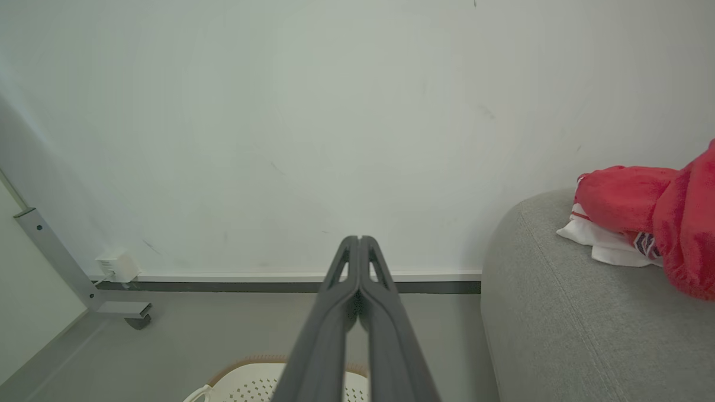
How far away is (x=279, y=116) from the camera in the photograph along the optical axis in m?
0.58

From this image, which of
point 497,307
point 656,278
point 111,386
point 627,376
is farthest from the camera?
point 111,386

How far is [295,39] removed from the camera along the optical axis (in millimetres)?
513

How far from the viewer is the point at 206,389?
416mm

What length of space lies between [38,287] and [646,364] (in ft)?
3.58

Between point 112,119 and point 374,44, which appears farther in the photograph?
point 112,119

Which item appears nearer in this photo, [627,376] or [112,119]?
[627,376]

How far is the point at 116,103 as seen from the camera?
635 millimetres

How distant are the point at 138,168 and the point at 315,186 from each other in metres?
0.44

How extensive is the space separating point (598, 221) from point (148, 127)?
806mm

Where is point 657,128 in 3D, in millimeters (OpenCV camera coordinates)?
(496, -122, 460)

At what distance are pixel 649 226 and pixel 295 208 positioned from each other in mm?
592

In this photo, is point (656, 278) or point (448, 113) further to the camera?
point (448, 113)

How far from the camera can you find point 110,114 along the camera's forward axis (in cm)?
65.2

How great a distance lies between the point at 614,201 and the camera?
0.831 ft

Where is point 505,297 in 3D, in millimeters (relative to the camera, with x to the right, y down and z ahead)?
(190, 123, 359)

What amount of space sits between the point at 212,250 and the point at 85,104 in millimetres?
434

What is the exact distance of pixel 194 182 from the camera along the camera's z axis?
0.69 m

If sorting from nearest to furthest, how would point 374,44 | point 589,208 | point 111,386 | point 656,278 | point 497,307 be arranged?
1. point 656,278
2. point 589,208
3. point 497,307
4. point 374,44
5. point 111,386

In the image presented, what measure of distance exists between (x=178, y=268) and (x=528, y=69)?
0.98 meters

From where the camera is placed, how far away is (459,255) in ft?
2.13

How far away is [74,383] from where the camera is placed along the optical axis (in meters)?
0.64

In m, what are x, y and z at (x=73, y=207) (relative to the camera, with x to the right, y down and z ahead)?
(-0.815, 0.018, 0.817)
